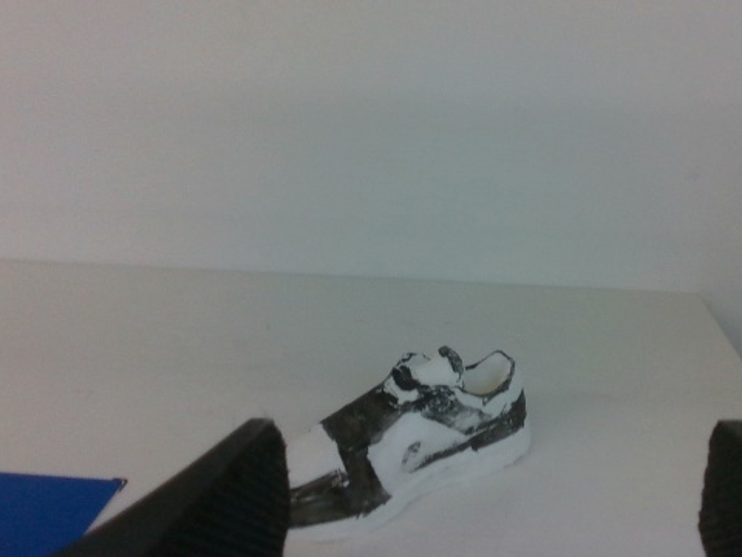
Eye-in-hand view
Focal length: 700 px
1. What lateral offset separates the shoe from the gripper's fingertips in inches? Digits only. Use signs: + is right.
-1
